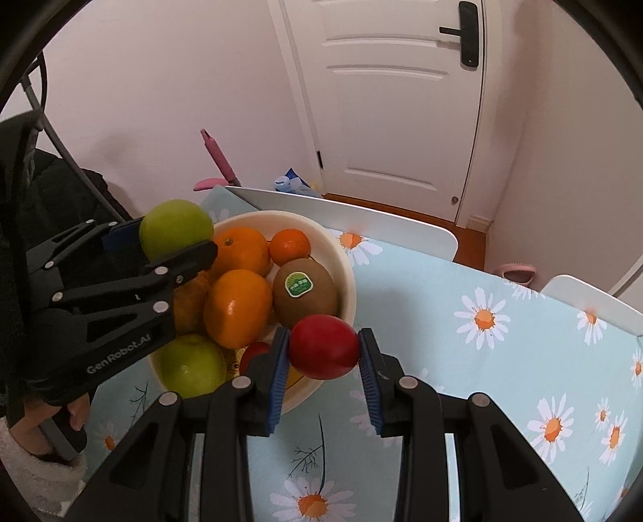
Input: How far back from the lens is the point at (343, 72)? [centimeters]
Output: 76.1 centimetres
Input: Tell me the distance from the viewpoint to the light blue daisy cloth located at (502, 361). [centimeters]
Output: 15.3 centimetres
Input: Need depth of the small red fruit located at (323, 347) from the camera. [centimeters]
Output: 10.1 centimetres
Input: Report the depth difference of the point at (167, 143) with respect to the point at (157, 116). [centimeters]
Output: 7.3 centimetres
Input: From this vantage point, how far off is the point at (418, 114)? [centimeters]
Output: 78.9 centimetres
Input: Tell me how far into the scene the point at (495, 252) sits, measured from the camera. [centimeters]
Output: 88.0 centimetres
Input: Is the point at (289, 149) less than 300 centimetres out from the lens? Yes or no?
Output: yes
